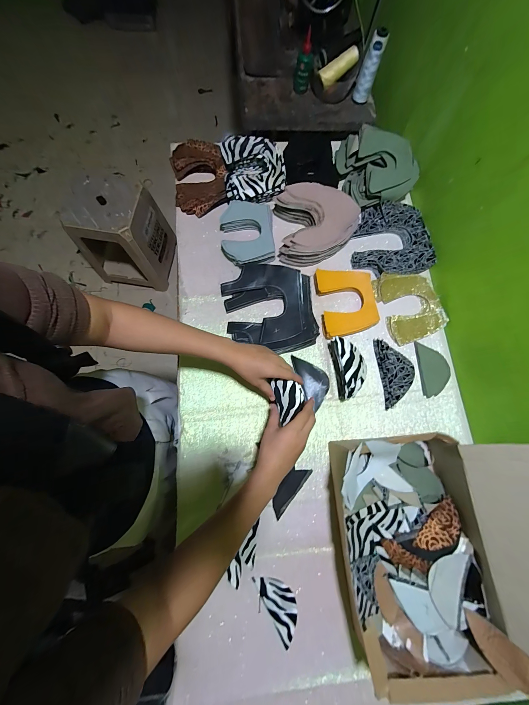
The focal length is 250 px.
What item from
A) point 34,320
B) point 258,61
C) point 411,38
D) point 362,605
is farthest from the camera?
point 258,61

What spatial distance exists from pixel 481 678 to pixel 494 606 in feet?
0.29

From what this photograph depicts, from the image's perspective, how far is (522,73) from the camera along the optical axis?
15.52 inches

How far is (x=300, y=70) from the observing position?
2.143ft

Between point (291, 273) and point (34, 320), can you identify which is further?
point (291, 273)

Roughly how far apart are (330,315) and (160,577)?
51.3 centimetres

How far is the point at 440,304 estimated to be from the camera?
56.9 cm

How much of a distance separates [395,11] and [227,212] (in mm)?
709

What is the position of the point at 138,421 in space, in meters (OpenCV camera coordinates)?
(-0.194, 0.106, 0.383)

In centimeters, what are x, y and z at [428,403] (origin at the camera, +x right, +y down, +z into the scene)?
(34.9, 10.8, 53.1)

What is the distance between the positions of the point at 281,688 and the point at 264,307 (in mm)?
664

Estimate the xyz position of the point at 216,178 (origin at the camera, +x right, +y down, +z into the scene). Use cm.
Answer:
(-11.9, -42.7, 61.0)

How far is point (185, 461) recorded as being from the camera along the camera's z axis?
1.585ft

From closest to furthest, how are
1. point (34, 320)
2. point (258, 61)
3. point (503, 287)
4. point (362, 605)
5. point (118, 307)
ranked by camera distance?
point (34, 320) < point (118, 307) < point (362, 605) < point (503, 287) < point (258, 61)

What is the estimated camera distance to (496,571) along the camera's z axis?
0.37m

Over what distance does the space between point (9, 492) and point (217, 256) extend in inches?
21.03

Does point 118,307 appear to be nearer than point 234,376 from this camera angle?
Yes

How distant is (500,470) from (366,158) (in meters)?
0.69

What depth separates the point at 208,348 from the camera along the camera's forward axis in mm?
401

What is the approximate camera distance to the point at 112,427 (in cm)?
32.0

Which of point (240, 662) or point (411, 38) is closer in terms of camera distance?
point (240, 662)

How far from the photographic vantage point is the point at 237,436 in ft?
1.66

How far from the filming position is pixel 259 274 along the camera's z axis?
1.816 ft
